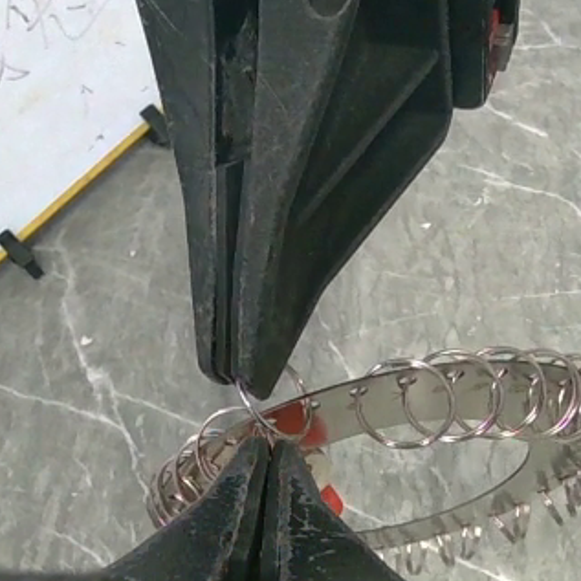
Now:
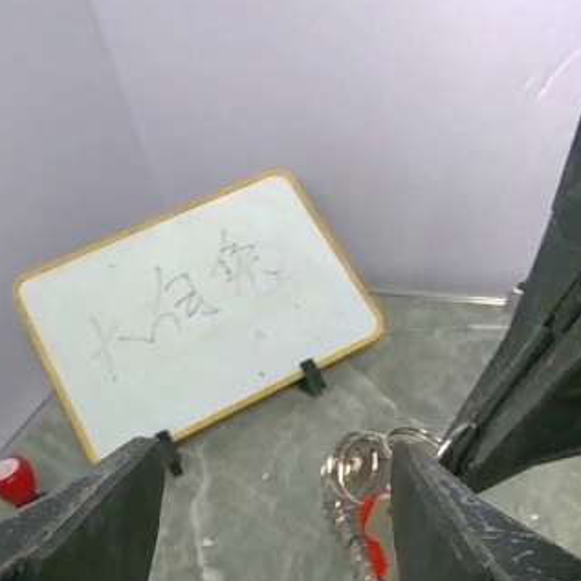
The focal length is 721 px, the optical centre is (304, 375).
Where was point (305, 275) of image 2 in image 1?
[120, 1]
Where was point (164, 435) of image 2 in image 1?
[6, 236]
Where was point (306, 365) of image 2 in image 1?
[149, 114]
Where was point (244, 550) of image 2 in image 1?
[125, 339]
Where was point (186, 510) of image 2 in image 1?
[56, 312]
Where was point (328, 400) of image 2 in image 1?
hidden
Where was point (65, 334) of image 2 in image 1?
out of view
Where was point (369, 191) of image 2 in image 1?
out of view
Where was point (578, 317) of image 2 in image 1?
moved
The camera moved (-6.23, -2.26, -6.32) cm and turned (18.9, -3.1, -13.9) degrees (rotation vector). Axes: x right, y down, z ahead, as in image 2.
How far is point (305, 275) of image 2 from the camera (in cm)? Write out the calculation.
Same point in image 1: (120, 1)
Lens distortion: small
With the camera's turn undone = (120, 1) rotated by (-18.9, 3.1, 13.9) degrees = (236, 243)
Disparity in x = 236 - 305 = -69 px
Pixels from centre = 236 - 304 = -68 px
Depth = (focal length * move right - pixels from centre * move ahead) / disparity = (721 * (-6.23) - (-68) * (-6.32)) / (-69) = (-4491.83 - 429.76) / (-69) = -4921.59 / (-69) = 71.3 cm
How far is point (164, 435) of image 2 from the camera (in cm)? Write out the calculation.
Same point in image 1: (6, 236)
Lens distortion: small
With the camera's turn undone = (6, 236) rotated by (-18.9, 3.1, 13.9) degrees = (69, 414)
Disparity in x = 69 - 164 = -95 px
Pixels from centre = 69 - 304 = -235 px
Depth = (focal length * move right - pixels from centre * move ahead) / disparity = (721 * (-6.23) - (-235) * (-6.32)) / (-95) = (-4491.83 - 1485.2) / (-95) = -5977.03 / (-95) = 62.9 cm
